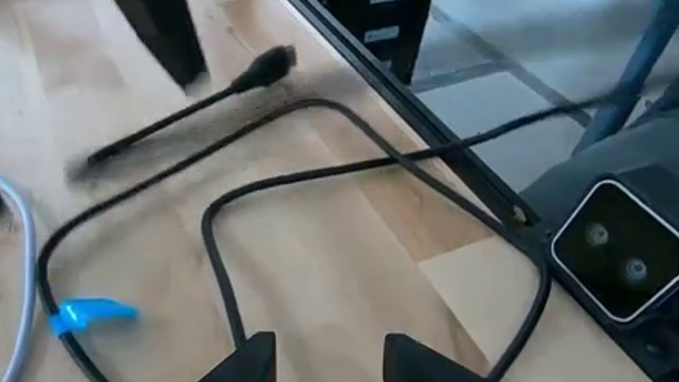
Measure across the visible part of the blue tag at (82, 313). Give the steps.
True size ≈ 3.0 cm
Edge pixels: (50, 321), (125, 303)
Size in the image = √((125 − 50)² + (321 − 303)²) = 77 px
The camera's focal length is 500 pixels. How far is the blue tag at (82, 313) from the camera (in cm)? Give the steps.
Depth = focal length × true size / size in the image = 500 × 3.0 / 77 = 19.5 cm
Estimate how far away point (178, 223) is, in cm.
23.9
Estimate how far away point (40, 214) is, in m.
0.238
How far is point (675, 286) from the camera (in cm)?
16.6
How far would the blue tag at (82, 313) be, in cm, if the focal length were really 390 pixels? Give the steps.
Depth = focal length × true size / size in the image = 390 × 3.0 / 77 = 15.2 cm
